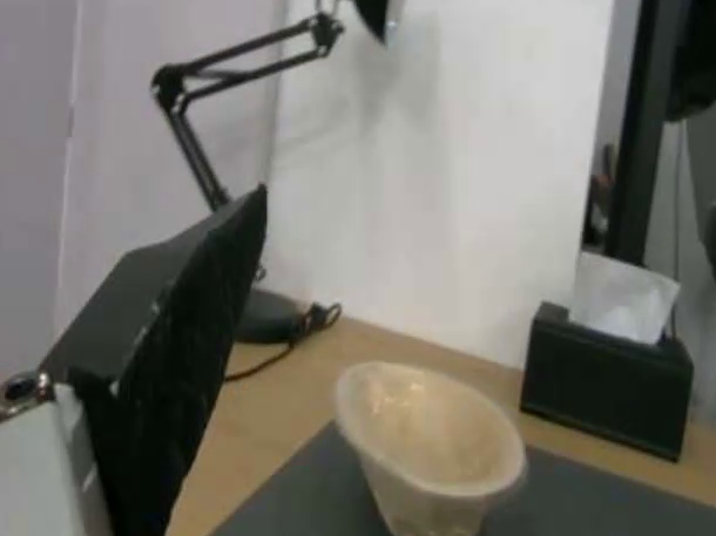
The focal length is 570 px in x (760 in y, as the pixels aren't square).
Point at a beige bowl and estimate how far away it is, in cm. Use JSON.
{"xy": [439, 448], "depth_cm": 54.7}
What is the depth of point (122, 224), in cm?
104.9
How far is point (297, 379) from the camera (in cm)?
69.5
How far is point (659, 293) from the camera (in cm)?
75.6
